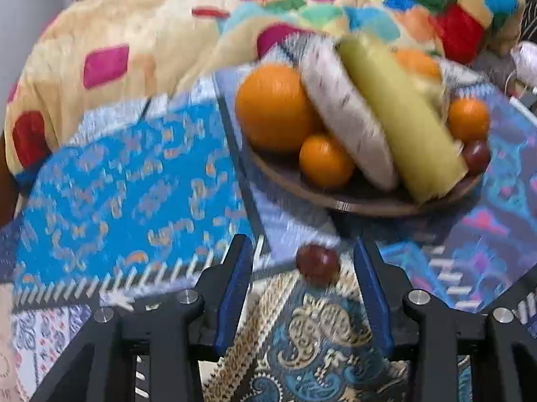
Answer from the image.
### From this photo, how wide is the small dark fruit seen at (317, 263)? Report lengths in millimeters. A rough figure will do.
The real width of the small dark fruit seen at (317, 263) is roughly 22 mm.

### Which object, the brown plate or the long yellow fruit seen at (428, 161), has more distance to the camera?
Between the brown plate and the long yellow fruit seen at (428, 161), the greater distance from the camera belongs to the brown plate.

### Need depth of the small dark fruit seen at (317, 263) from the camera. Report lengths in millimeters. A rough figure will do.
Seen from the camera, the small dark fruit seen at (317, 263) lies at a depth of 137 mm.

